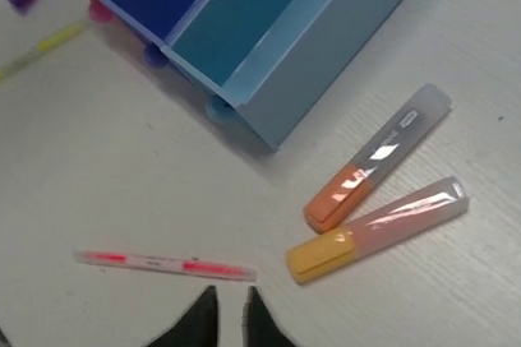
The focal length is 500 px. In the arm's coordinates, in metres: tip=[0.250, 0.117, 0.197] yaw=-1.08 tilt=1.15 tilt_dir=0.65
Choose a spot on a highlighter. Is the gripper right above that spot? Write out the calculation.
Highlighter: at (427, 107)
Going straight down, the gripper lands at: (337, 334)
Offset right in the picture ≈ 0.064 m
Offset up in the picture ≈ 0.141 m
Picture right, in the arm's axes = (cos(yaw), sin(yaw)) = (cos(-1.08), sin(-1.08)) = (0.471, -0.882)
Picture up, in the arm's axes = (-sin(yaw), cos(yaw)) = (0.882, 0.471)
Move = offset right * picture right + offset up * picture up = 0.064 * (0.471, -0.882) + 0.141 * (0.882, 0.471) = (0.155, 0.010) m
New position = tip + move = (0.250, 0.117) + (0.155, 0.010) = (0.405, 0.127) m
Length of the move = sqrt(0.155^2 + 0.010^2) = 0.155 m
Lined up (within 0.02 m)? 0.155 >= 0.02, so no
